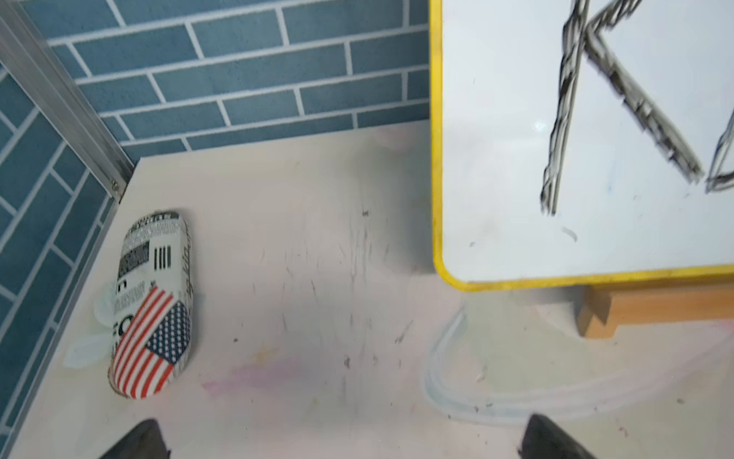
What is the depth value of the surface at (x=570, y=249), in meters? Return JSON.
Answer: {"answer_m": 0.228}
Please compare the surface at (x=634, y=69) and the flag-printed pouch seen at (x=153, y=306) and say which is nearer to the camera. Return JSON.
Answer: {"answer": "surface at (x=634, y=69)"}
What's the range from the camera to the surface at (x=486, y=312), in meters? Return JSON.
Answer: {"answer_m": 0.285}
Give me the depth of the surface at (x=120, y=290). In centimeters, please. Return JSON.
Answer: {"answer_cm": 28.7}
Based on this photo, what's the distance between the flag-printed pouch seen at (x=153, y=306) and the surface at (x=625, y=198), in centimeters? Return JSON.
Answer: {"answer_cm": 31.8}
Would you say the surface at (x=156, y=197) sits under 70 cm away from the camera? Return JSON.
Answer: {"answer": true}
